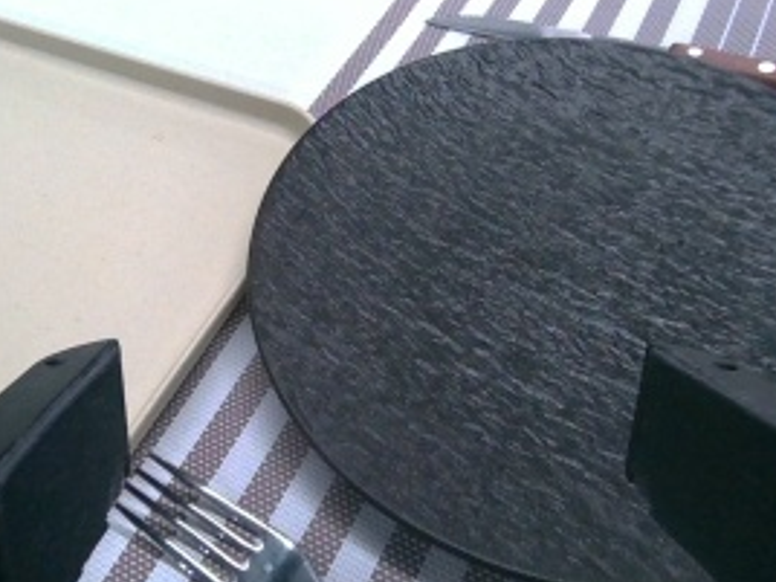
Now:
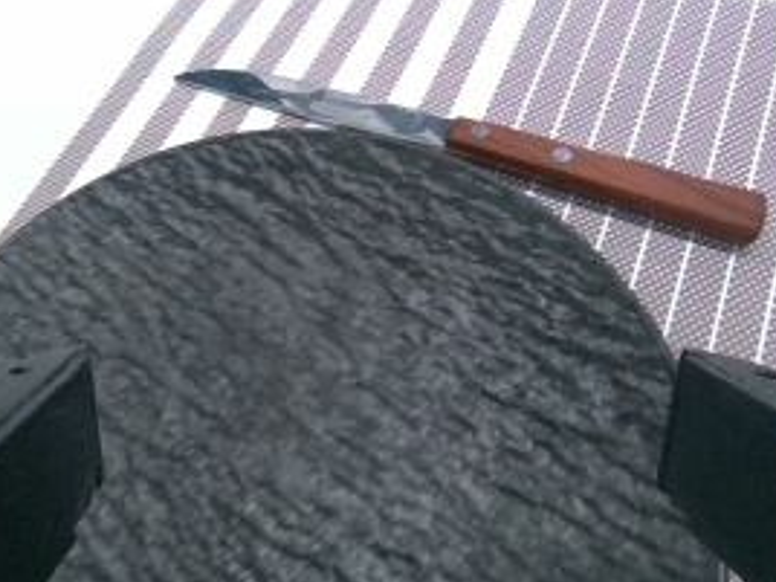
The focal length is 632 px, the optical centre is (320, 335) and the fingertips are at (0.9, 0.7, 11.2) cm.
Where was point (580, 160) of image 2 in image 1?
out of view
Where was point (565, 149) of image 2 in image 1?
[769, 63]
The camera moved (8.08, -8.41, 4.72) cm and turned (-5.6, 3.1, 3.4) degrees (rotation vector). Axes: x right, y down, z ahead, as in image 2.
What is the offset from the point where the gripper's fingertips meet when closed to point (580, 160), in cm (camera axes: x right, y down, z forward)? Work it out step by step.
Match in image 1: out of view, so can't triangulate
Depth by eye ≈ 19.8 cm
Right of the camera = (x − centre x) × depth / focal length = (580 − 320) × 19.8 / 632 = 8.1 cm
Down from the camera = (y − centre y) × depth / focal length = (160 − 335) × 19.8 / 632 = -5.5 cm
From the fingertips = (right, down, depth) − fingertips = (8.1, -5.5, 19.8) − (0.9, 0.7, 11.2) = (7.2, -6.2, 8.6) cm
Is that point where the fingertips would close? no
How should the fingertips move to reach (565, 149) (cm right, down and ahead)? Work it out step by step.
Match in image 1: (769, 63)
Lens distortion: small
Corrected for the turn = (769, 63) rotated by (5.6, -3.1, -3.4) degrees = (721, -28)
Shift in y = -28 − 149 = -177 px
Pixels from centre = -28 − 335 = -363 px
Depth = (focal length × move down − pixels from centre × move ahead) / shift = (632 × (-8.41) − (-363) × 4.72) / (-177) = (-5315.12 − (-1713.36)) / (-177) = -3601.76 / (-177) = 20.3 cm
Right of the camera = (x − centre x) × depth / focal length = (565 − 320) × 20.3 / 632 = 7.9 cm
Down from the camera = (y − centre y) × depth / focal length = (149 − 335) × 20.3 / 632 = -6.0 cm
From the fingertips = (right, down, depth) − fingertips = (7.9, -6.0, 20.3) − (0.9, 0.7, 11.2) = (7.0, -6.7, 9.1) cm
Is that point where the fingertips would close? no
